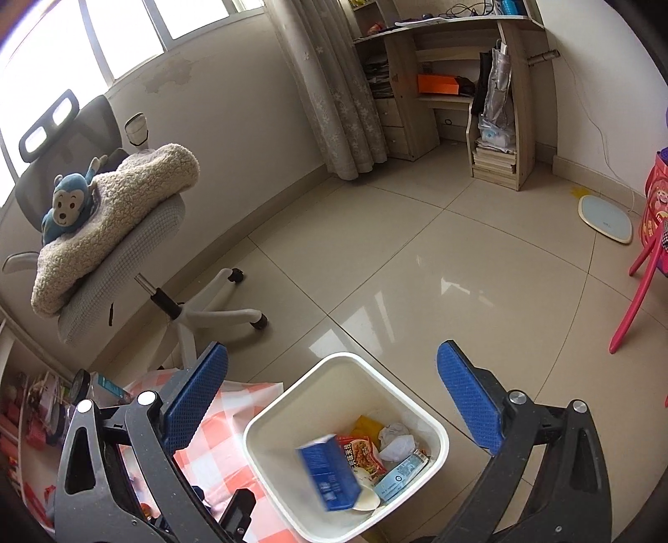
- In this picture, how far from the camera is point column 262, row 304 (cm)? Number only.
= 90.0
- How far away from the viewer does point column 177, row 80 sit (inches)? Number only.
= 29.6
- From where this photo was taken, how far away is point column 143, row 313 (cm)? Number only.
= 109.7
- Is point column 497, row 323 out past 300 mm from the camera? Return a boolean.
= True
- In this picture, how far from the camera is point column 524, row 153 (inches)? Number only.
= 29.1
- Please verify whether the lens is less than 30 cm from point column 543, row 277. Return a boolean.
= False
